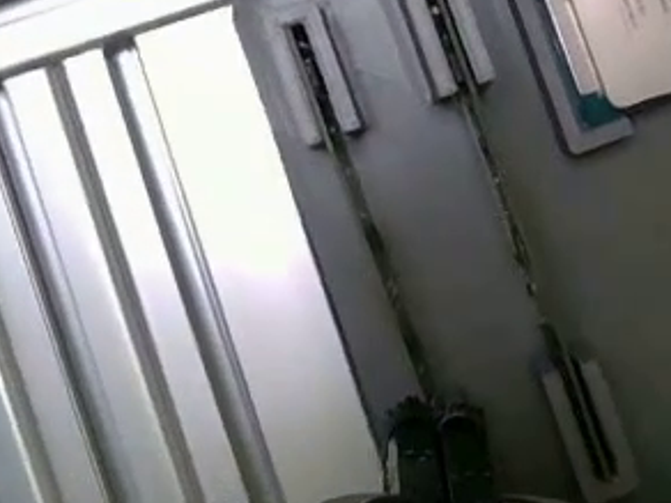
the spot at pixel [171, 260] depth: 26.2 centimeters
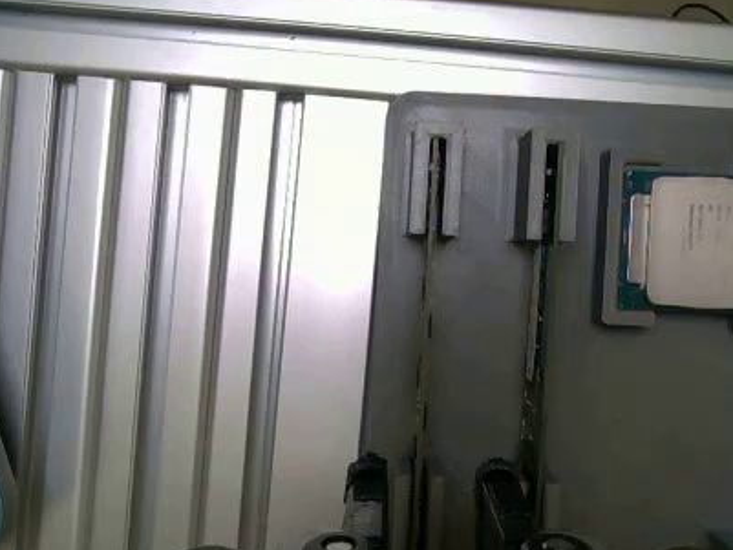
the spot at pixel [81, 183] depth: 25.2 centimeters
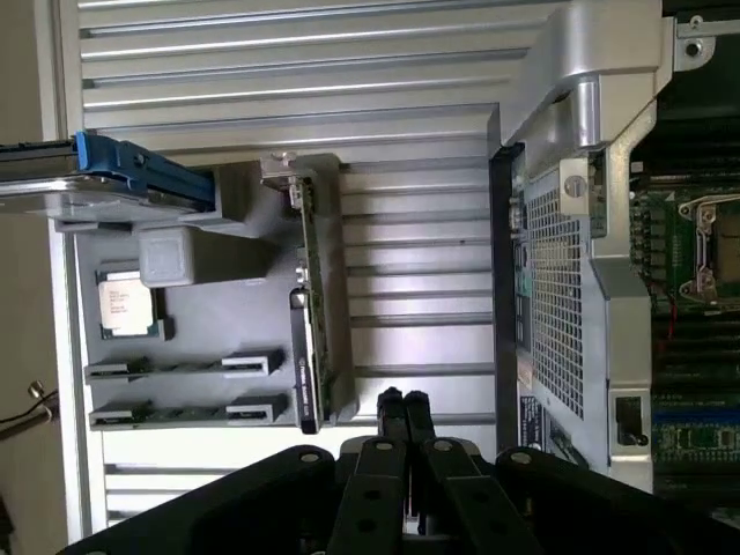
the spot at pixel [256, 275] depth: 33.3 centimeters
